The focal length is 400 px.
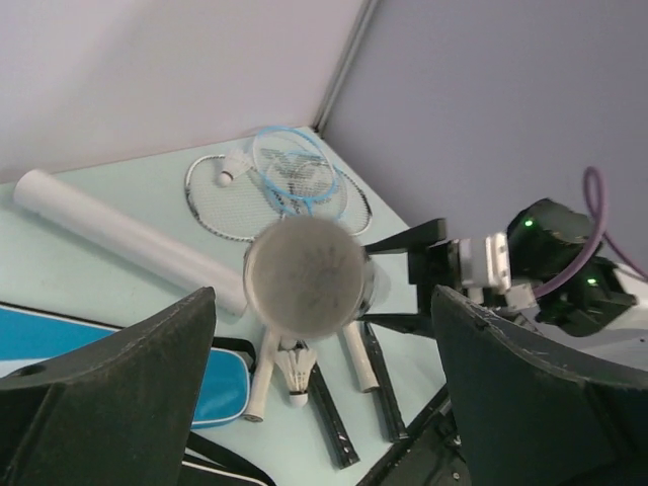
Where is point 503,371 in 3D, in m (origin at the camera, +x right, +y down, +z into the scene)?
(0.039, 0.028, 0.088)

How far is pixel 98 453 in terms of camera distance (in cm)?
7.3

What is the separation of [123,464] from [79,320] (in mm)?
533

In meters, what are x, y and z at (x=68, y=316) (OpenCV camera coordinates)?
(-0.347, 0.094, 0.524)

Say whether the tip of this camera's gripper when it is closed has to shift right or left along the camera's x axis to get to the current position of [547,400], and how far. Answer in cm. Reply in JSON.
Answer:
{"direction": "right", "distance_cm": 4.1}

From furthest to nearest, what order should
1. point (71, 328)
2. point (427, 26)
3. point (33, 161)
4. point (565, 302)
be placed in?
point (427, 26), point (33, 161), point (71, 328), point (565, 302)

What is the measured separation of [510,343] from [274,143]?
3.031 feet

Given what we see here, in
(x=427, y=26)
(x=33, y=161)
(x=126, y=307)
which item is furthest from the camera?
(x=427, y=26)

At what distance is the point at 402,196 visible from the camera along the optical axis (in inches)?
40.98

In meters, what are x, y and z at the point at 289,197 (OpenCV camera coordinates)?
(-0.083, -0.104, 0.860)

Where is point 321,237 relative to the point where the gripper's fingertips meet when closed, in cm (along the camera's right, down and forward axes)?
(-0.1, -2.2, 5.8)

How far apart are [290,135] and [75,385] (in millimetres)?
989

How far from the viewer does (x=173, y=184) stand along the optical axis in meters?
0.78

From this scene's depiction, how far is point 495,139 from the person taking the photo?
2.727ft

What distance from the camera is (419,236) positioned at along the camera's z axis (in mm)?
391

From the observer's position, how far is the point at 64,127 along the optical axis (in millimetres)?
643

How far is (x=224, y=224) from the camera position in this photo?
758 millimetres

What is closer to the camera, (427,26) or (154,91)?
(154,91)

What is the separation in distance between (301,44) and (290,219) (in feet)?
2.57

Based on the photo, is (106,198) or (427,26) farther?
(427,26)

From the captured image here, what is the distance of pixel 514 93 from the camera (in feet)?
2.55

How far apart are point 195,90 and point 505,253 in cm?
67.4

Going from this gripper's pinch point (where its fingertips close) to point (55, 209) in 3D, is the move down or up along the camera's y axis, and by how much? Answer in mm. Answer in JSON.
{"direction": "up", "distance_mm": 73}

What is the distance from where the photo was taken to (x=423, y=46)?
87.2 centimetres

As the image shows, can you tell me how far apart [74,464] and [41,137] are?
73.0cm

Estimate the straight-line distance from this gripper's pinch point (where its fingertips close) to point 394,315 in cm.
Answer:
27.3
